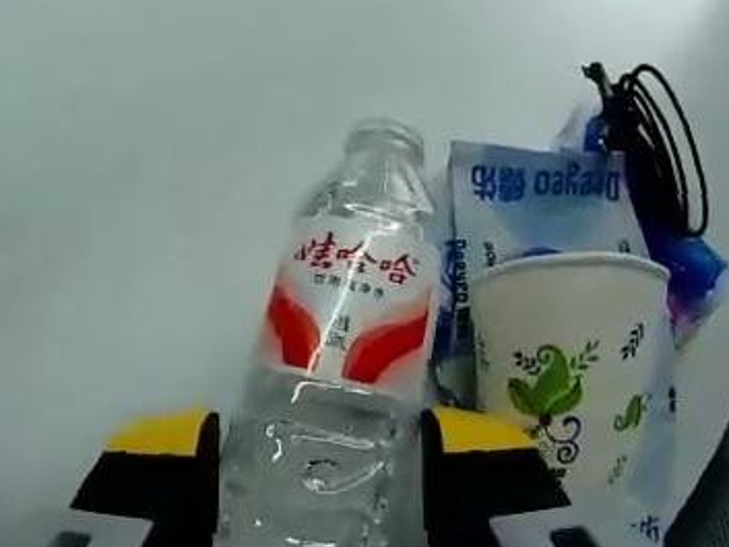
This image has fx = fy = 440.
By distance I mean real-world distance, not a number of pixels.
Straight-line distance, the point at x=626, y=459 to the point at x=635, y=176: 15.2 cm.
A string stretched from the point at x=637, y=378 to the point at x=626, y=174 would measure 13.3 cm.
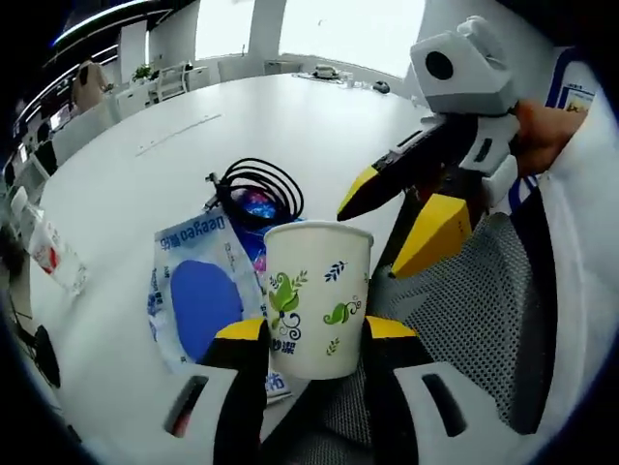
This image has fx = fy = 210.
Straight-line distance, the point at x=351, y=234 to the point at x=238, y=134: 43.6 cm.
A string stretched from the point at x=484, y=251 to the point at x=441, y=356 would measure 9.2 cm.
